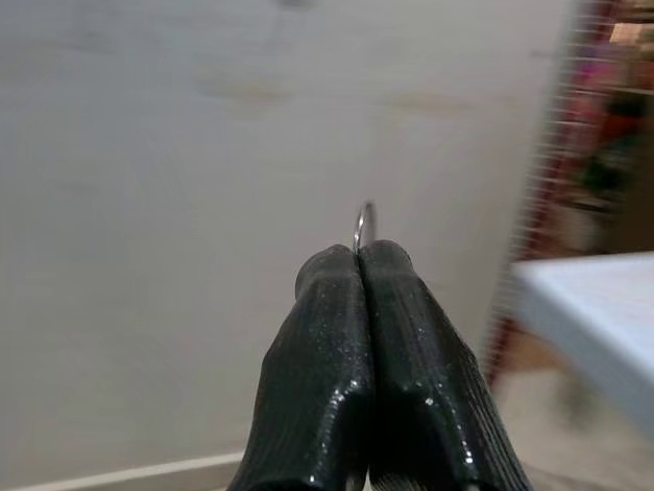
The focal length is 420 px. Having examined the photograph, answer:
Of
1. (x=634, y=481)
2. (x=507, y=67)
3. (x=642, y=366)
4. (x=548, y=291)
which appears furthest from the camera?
(x=634, y=481)

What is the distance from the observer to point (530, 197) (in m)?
0.798

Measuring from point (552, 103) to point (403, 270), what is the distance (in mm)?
828

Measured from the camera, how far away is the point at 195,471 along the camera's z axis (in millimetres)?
848

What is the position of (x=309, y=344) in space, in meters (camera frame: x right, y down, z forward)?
(-0.003, 0.014, 0.061)

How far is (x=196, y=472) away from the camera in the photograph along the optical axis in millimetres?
849

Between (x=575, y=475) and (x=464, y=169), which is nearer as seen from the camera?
(x=464, y=169)

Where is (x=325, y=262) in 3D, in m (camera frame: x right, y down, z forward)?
(0.000, 0.003, 0.084)

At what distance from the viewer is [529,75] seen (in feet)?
2.440

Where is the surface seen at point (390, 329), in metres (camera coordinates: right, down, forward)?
(0.010, 0.013, 0.064)

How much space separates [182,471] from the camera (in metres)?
0.839

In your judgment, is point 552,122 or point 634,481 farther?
point 634,481

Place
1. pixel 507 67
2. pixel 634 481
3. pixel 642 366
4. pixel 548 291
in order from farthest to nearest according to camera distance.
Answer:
pixel 634 481 > pixel 507 67 > pixel 548 291 > pixel 642 366

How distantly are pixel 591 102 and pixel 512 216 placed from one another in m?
0.255

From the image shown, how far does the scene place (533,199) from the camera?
79.9 cm

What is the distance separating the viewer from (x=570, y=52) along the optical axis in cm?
74.9

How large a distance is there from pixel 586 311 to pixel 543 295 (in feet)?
0.099

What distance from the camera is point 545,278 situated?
12.96 inches

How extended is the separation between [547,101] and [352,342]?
2.773ft

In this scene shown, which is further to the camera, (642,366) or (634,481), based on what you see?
(634,481)

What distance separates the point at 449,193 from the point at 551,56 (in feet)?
1.004

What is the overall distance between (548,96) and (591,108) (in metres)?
0.103

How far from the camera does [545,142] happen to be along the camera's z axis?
77.0 cm
